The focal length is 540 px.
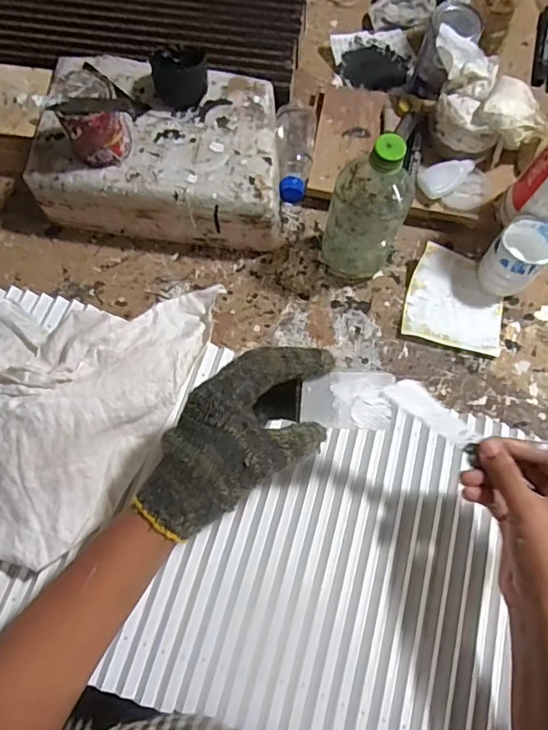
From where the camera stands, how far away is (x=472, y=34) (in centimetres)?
62.6

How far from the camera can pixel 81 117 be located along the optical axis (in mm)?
514

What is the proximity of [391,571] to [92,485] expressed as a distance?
0.830 ft

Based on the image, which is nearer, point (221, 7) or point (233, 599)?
point (233, 599)

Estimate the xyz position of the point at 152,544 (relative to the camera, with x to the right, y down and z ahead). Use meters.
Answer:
(-0.078, 0.116, 0.351)

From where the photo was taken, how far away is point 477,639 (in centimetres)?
42.7

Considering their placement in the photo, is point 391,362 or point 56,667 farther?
point 391,362

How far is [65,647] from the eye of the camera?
329mm

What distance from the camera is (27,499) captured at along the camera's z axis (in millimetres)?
417

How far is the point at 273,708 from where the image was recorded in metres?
0.405

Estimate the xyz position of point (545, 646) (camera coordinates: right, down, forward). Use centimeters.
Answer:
(16.8, 17.4, 33.5)

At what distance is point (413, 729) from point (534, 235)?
0.501 m

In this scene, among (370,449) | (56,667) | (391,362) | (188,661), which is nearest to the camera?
(56,667)

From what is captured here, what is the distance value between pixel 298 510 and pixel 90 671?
7.69 inches

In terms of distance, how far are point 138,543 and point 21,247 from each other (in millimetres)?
443

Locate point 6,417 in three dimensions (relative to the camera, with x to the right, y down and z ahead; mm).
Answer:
(-206, 40, 417)

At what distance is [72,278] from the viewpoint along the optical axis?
638mm

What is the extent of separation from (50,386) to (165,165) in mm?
283

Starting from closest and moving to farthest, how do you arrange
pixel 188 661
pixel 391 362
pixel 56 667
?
pixel 56 667
pixel 188 661
pixel 391 362

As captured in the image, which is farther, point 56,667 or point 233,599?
point 233,599

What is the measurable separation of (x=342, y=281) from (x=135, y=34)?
394 millimetres

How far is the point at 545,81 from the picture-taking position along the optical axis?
0.732 m

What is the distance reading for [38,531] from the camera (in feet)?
1.369
